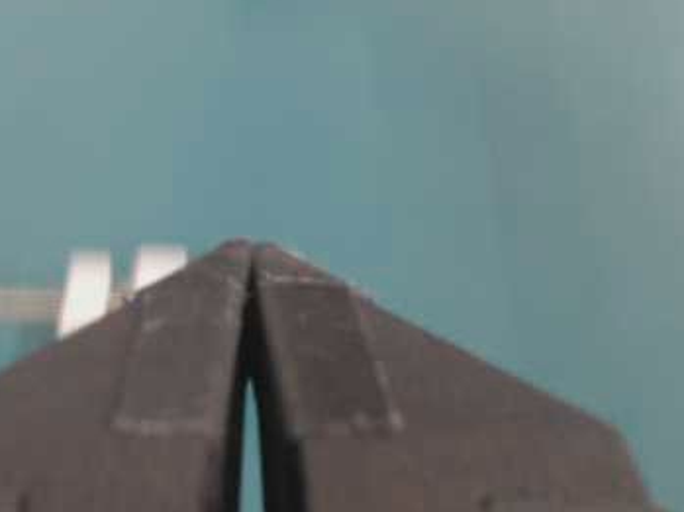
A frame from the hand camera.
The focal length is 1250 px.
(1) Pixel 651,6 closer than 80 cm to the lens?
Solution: yep
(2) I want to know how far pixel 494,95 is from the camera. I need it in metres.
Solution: I'd estimate 0.432 m.
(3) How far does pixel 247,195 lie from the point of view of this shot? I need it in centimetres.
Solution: Approximately 39.1 cm.
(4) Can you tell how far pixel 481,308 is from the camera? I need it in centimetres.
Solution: Around 36.6 cm.
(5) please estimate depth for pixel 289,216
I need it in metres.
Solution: Around 0.386 m.
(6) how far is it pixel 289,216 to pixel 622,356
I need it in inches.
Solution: About 4.2 in apart.
